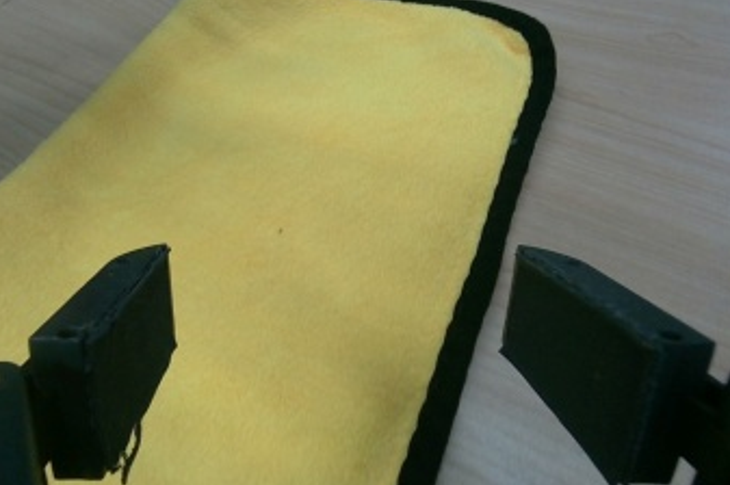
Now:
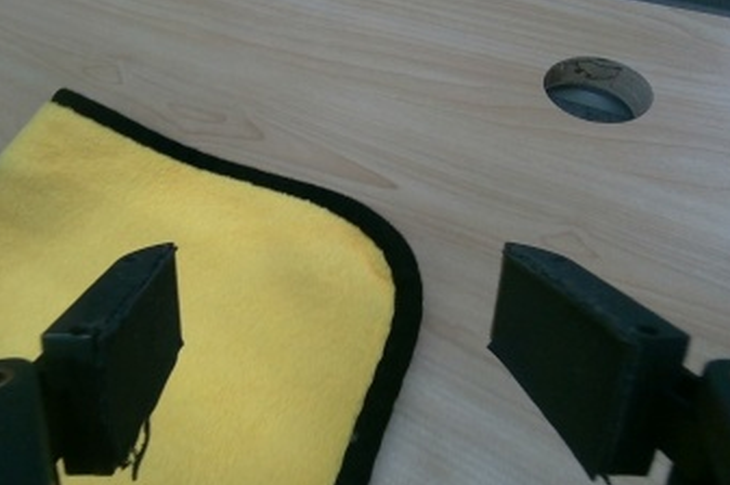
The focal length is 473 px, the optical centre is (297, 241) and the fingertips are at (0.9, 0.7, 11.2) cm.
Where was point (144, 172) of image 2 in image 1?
out of view
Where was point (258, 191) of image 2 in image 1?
[407, 5]
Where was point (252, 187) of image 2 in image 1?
[401, 3]
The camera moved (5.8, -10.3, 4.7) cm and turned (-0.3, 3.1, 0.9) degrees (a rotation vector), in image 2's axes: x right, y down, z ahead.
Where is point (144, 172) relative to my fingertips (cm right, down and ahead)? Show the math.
Match in image 1: out of view, so can't triangulate
Depth by eye ≈ 21.4 cm
Right of the camera = (x − centre x) × depth / focal length = (144 − 297) × 21.4 / 473 = -6.9 cm
Down from the camera = (y − centre y) × depth / focal length = (172 − 241) × 21.4 / 473 = -3.1 cm
Offset = (right, down, depth) − fingertips = (-6.9, -3.1, 21.4) − (0.9, 0.7, 11.2) = (-7.8, -3.8, 10.2) cm
Is that point where the fingertips would close? no
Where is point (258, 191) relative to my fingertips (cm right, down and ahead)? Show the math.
Match in image 1: (407, 5)
Lens distortion: small
Corrected for the turn = (407, 5) rotated by (0.3, -3.1, -0.9) degrees = (377, 3)
Parallax in y = 3 − 191 = -188 px
Pixels from centre = 3 − 241 = -238 px
Depth = (focal length × move down − pixels from centre × move ahead) / parallax = (473 × (-10.3) − (-238) × 4.7) / (-188) = (-4871.9 − (-1118.6)) / (-188) = -3753.3 / (-188) = 20.0 cm
Right of the camera = (x − centre x) × depth / focal length = (258 − 297) × 20.0 / 473 = -1.6 cm
Down from the camera = (y − centre y) × depth / focal length = (191 − 241) × 20.0 / 473 = -2.1 cm
Offset = (right, down, depth) − fingertips = (-1.6, -2.1, 20.0) − (0.9, 0.7, 11.2) = (-2.5, -2.8, 8.8) cm
Is that point where the fingertips would close? no
